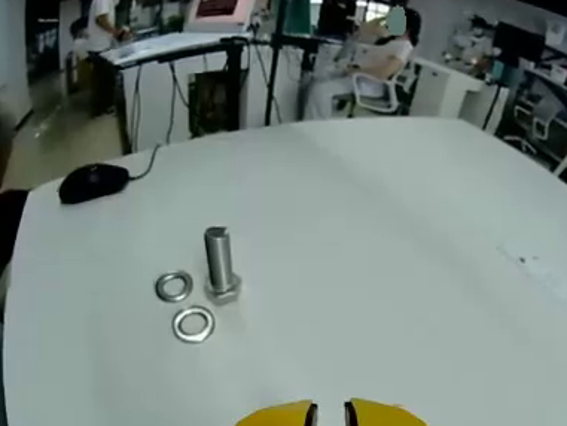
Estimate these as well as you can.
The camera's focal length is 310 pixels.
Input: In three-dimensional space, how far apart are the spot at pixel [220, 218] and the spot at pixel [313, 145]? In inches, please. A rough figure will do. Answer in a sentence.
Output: The real-world distance between the spot at pixel [220, 218] and the spot at pixel [313, 145] is approximately 10 inches.
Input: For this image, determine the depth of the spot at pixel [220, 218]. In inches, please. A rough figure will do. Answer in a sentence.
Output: The z-distance from the camera to the spot at pixel [220, 218] is 14 inches.
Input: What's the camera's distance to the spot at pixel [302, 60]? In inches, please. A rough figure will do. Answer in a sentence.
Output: Relative to the camera, the spot at pixel [302, 60] sits at a depth of 83 inches.
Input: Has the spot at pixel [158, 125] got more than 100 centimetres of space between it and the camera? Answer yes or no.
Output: yes
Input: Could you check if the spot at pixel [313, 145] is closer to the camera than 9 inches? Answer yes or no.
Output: no
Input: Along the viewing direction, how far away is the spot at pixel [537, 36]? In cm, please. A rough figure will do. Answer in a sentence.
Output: The spot at pixel [537, 36] sits 234 centimetres from the camera.
